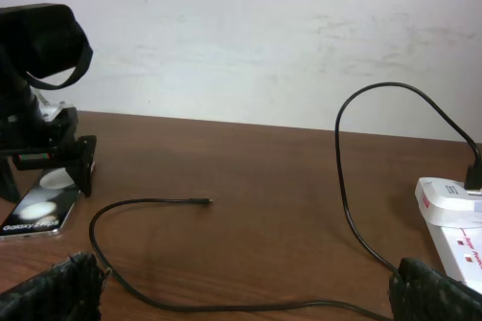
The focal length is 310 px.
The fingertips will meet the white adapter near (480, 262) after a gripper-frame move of 215 millimeters right, 139 millimeters down and 151 millimeters forward.
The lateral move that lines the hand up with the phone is 257 millimeters left.
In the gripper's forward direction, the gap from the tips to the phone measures 234 millimeters.
